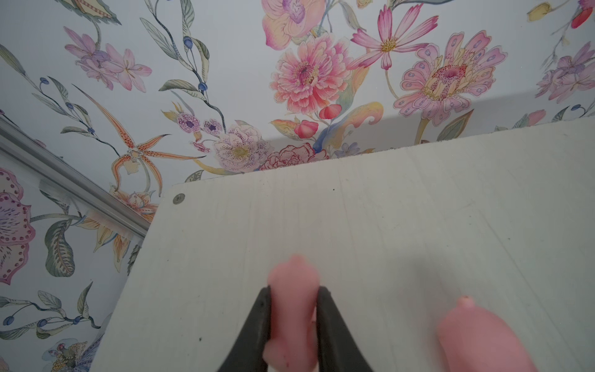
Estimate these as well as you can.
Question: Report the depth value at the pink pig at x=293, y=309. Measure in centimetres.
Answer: Approx. 8.6 cm

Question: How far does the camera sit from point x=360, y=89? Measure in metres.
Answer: Approx. 0.329 m

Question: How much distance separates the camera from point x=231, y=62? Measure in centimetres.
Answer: Approx. 29.1 cm

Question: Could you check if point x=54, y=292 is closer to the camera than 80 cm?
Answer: Yes

